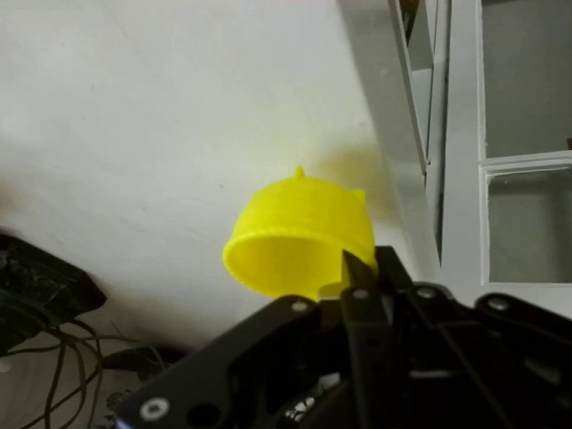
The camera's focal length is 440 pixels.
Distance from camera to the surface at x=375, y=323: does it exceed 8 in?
nope
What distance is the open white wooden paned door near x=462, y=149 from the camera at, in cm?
About 69.7 cm from the camera.
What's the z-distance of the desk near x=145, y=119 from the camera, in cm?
I'd say 18.3 cm.
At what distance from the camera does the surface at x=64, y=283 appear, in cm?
Depth: 35.0 cm.
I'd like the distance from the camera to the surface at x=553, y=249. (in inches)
23.2 in from the camera.
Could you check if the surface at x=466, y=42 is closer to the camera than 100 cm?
yep
